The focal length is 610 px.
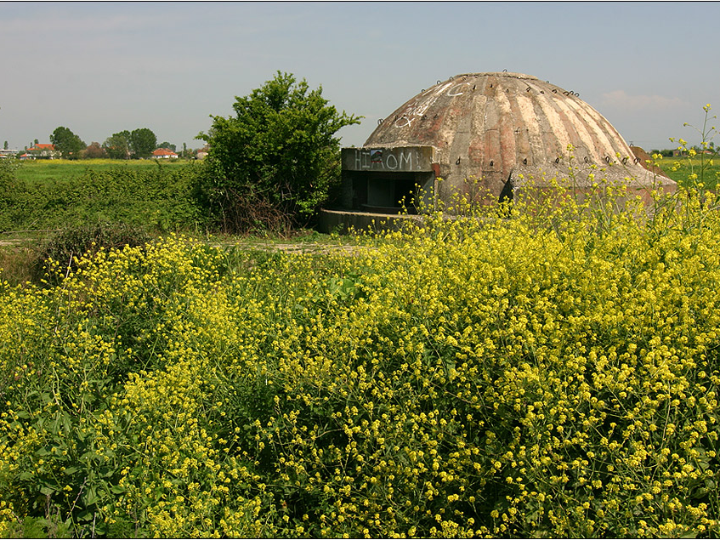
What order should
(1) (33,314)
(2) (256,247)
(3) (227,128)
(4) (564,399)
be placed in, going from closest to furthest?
(4) (564,399)
(1) (33,314)
(2) (256,247)
(3) (227,128)

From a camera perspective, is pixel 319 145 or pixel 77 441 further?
pixel 319 145

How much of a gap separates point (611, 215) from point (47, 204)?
52.4ft

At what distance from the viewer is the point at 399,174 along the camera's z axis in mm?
14781

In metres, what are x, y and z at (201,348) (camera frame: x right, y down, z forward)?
(-1.35, 0.66, 5.14)

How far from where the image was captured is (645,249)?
4270mm

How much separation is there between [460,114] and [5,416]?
12106mm

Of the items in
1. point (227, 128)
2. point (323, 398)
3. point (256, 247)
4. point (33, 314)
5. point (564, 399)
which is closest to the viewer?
point (564, 399)

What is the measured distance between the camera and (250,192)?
1584 cm

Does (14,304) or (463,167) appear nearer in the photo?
(14,304)

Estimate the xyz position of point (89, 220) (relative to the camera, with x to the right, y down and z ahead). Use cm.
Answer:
(-613, -112, 1369)

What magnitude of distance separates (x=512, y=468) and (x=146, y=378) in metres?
2.82

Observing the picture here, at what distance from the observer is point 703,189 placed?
208 inches

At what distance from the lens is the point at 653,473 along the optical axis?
320 cm

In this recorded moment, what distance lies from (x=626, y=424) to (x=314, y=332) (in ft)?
8.44

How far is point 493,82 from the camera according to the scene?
49.3 feet

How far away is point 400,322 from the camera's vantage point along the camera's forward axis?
14.3 ft

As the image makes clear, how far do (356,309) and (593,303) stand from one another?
1657 millimetres

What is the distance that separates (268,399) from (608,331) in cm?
234

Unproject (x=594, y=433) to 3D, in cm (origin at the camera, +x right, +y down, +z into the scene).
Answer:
(132, 92, 343)

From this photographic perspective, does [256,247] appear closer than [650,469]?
No

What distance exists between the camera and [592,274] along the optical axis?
389cm

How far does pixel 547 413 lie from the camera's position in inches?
129
